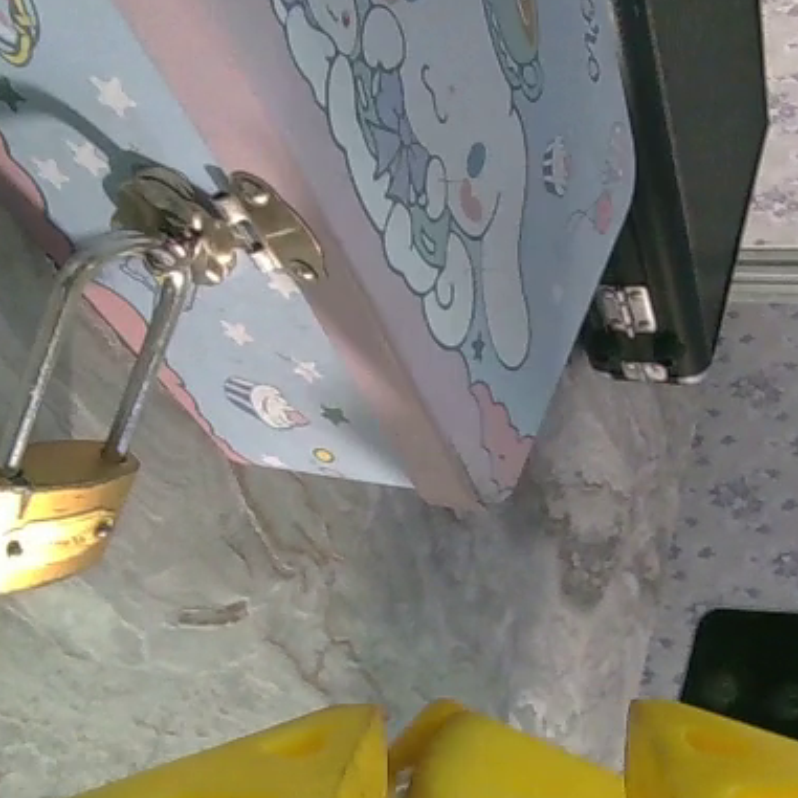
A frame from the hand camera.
Question: how far forward along the tool axis is the padlock located at <40, 507> relative to the finger tips
Answer: About 0.054 metres, forward only.

Question: Would lining up on the padlock located at <40, 507> mean heading right? Return a boolean.
Answer: false

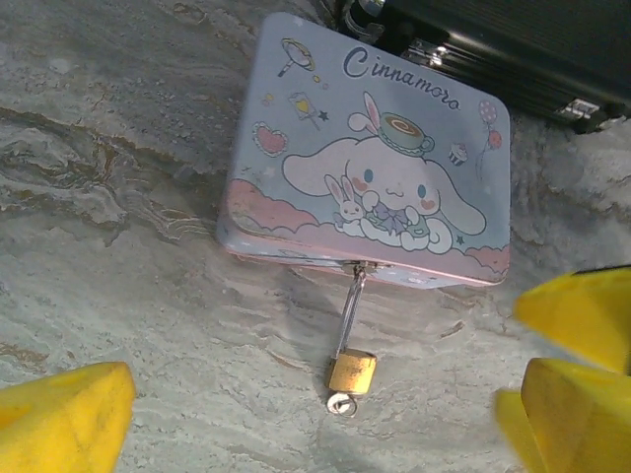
Question: how far forward along the tool axis is the black case located at <553, 58> relative to the finger tips
Answer: About 0.276 metres, forward only.

Question: Would lining up on the pastel tin located at <371, 158> mean heading right? Return a boolean.
Answer: true

